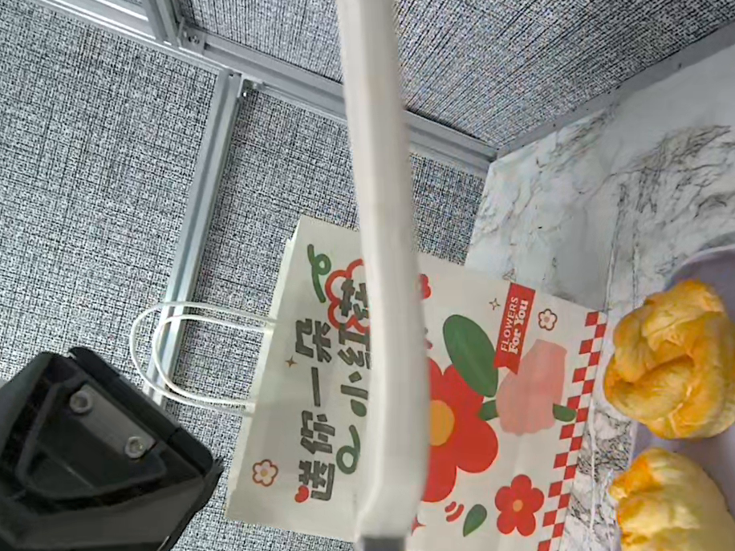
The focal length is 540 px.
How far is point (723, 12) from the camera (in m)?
0.42
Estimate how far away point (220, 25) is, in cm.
68.7
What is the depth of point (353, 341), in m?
0.40
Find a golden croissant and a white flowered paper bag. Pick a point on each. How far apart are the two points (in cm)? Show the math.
Golden croissant: at (670, 385), depth ≈ 31.3 cm
White flowered paper bag: at (515, 345), depth ≈ 43.7 cm
Difference across the image ≈ 6.5 cm
Depth difference = 43.7 - 31.3 = 12.4 cm
Straight-line distance = √(difference across the image² + depth difference²) = √(6.5² + 12.4²) = 14.0 cm
